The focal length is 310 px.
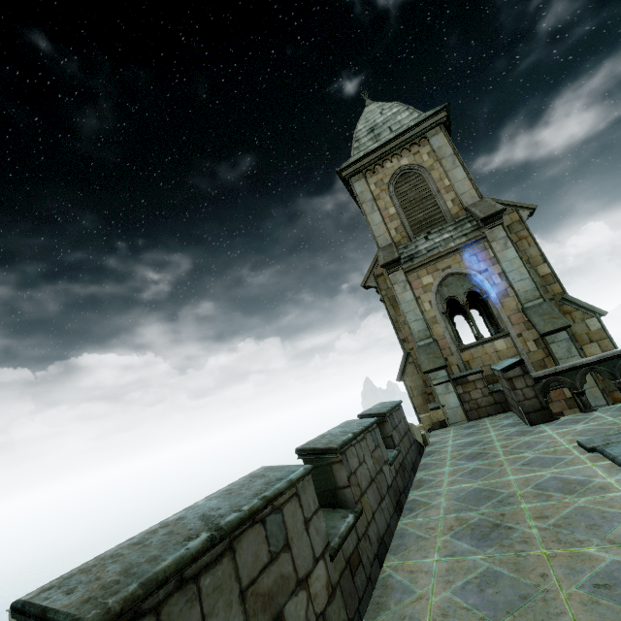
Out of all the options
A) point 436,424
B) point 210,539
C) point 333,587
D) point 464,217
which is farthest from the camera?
point 464,217

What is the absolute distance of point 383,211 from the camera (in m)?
15.5

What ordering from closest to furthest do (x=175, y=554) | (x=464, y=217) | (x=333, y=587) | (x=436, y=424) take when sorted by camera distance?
(x=175, y=554) < (x=333, y=587) < (x=436, y=424) < (x=464, y=217)

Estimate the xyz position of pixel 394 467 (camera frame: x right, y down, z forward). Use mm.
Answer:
(1694, 3162, 6266)

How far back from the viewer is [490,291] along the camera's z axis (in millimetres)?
12266

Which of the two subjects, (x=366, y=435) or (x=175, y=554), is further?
(x=366, y=435)

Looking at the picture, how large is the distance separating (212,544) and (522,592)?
3.06 m

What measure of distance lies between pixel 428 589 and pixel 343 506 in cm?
124

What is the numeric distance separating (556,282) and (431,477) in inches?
385

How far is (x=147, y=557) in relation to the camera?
6.30 feet

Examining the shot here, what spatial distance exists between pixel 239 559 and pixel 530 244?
48.2 feet

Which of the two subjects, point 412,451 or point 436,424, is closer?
point 412,451

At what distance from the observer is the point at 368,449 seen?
17.6ft

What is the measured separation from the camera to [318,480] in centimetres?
441

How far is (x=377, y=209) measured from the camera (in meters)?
15.6

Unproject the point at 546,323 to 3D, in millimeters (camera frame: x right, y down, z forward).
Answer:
(8257, 458, 10852)

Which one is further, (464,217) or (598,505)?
(464,217)

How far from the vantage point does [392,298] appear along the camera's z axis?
14727 mm

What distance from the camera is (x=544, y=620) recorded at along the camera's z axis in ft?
8.59

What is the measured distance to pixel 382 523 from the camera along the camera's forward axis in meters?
4.69

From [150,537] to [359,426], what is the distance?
400cm

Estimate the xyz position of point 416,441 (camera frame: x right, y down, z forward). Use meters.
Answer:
(3.09, 3.80, 9.04)

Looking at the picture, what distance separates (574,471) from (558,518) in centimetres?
161
